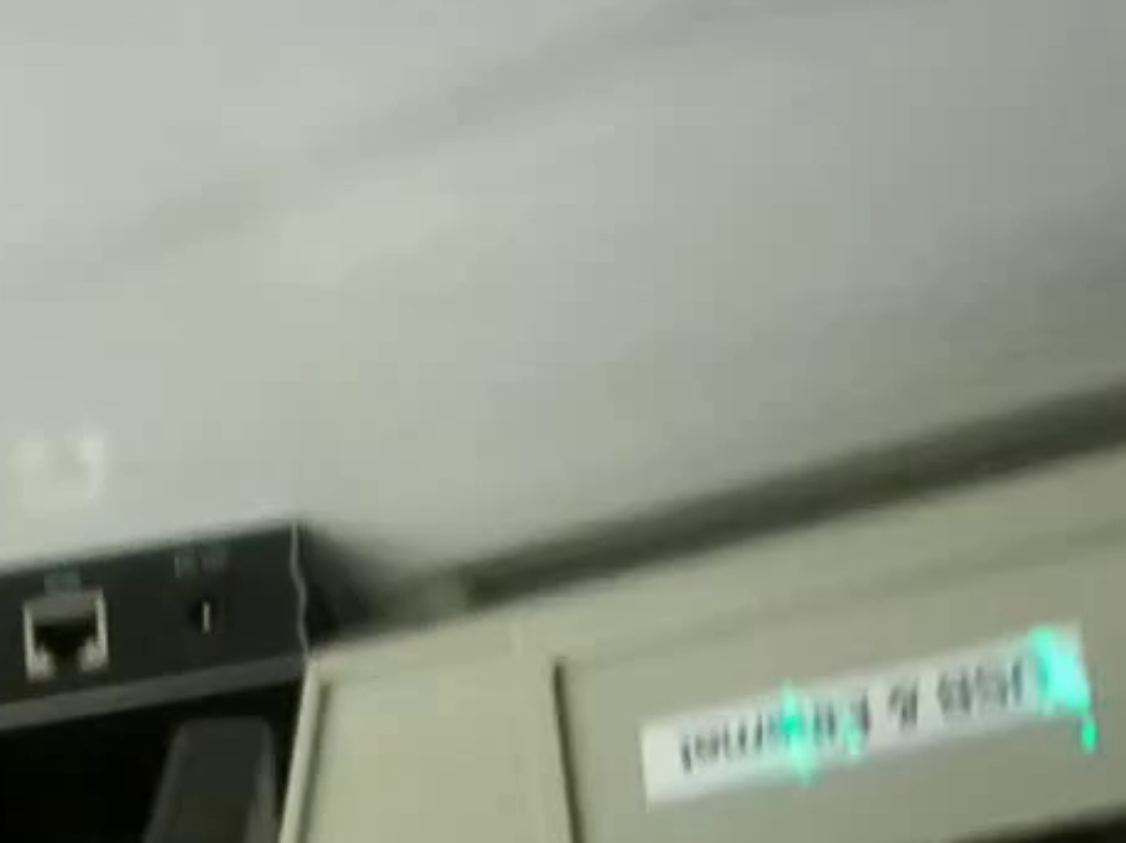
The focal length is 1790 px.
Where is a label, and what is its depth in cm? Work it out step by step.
Pixel: (874, 721)
Edges: (640, 742), (1091, 684)
Size in the image = sqrt((1091 - 640)**2 + (742 - 684)**2) = 455 px
True size ~ 7.2 cm
Distance from the camera = focal length * true size / size in the image = 1790 * 7.2 / 455 = 28.3 cm
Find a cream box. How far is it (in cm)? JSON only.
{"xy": [436, 807], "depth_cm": 30.4}
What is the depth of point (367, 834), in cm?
30.6
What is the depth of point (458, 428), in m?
0.325
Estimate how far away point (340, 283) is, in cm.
28.0
